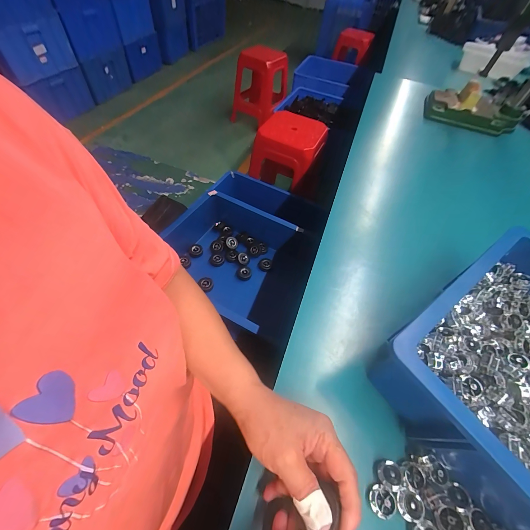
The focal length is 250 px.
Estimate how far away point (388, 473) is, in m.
0.257
